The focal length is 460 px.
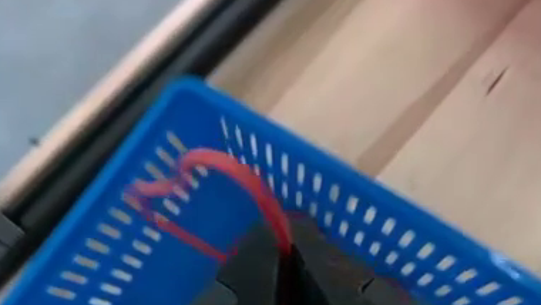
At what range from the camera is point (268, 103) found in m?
0.223

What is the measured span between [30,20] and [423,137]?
58.26 inches

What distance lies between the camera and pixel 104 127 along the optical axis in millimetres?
209

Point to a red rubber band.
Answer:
(241, 176)

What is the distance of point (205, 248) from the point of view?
20.0cm

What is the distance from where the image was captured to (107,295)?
0.185 meters

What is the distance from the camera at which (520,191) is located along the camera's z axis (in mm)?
195

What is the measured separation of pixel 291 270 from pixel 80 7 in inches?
58.38

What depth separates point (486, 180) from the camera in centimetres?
19.8

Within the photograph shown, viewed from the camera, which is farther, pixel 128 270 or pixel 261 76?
pixel 261 76

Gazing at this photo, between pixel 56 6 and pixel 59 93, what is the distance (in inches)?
12.22

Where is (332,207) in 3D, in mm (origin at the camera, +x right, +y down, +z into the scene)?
(22, 20, 168)

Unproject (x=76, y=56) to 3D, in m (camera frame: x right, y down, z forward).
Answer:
(-0.567, -0.280, 1.312)

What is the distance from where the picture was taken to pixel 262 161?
17.4 centimetres

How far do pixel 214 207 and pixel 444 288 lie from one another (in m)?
0.098

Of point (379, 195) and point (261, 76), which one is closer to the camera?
point (379, 195)

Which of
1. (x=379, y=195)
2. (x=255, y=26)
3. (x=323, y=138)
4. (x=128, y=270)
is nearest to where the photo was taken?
(x=379, y=195)

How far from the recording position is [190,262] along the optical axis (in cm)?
19.8
